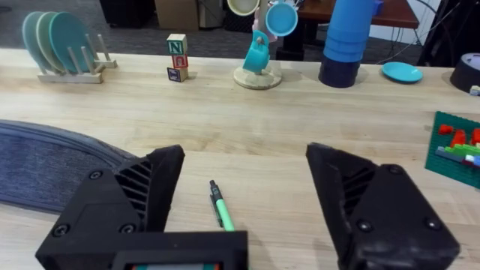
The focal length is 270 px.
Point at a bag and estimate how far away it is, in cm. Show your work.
Location: (52, 166)
Edge pixels: (55, 211), (68, 130)
Apparent span = √((68 − 55)² + (211 − 130)²) = 82 px
True span ≈ 9.5 cm
Distance = focal length × true span ÷ apparent span = 270 × 9.5 ÷ 82 = 31.3 cm
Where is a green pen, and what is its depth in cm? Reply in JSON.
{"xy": [220, 208], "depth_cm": 32.2}
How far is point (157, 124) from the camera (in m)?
0.454
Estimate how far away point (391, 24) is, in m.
1.193
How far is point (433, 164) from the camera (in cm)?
38.8
